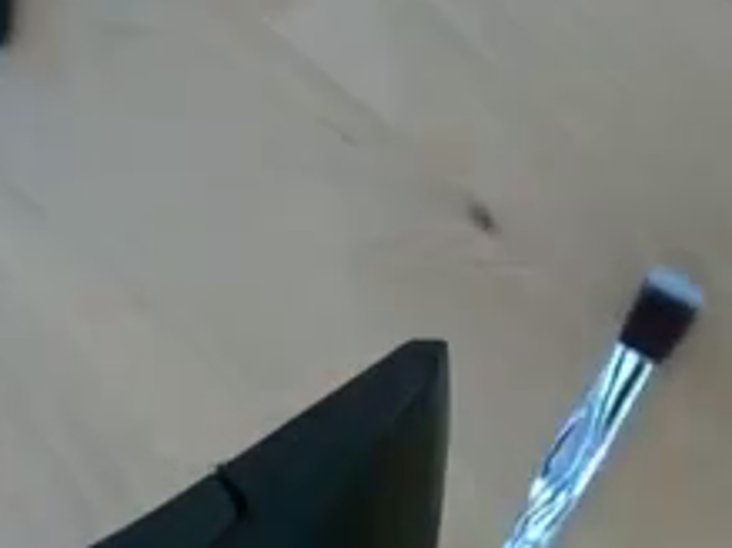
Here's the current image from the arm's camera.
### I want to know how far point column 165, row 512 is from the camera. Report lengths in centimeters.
7.3

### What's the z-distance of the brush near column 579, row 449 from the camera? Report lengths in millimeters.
164

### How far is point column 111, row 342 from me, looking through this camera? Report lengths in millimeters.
185

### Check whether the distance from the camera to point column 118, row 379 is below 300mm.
yes

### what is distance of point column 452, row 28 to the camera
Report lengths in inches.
6.4

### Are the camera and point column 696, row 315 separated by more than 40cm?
no

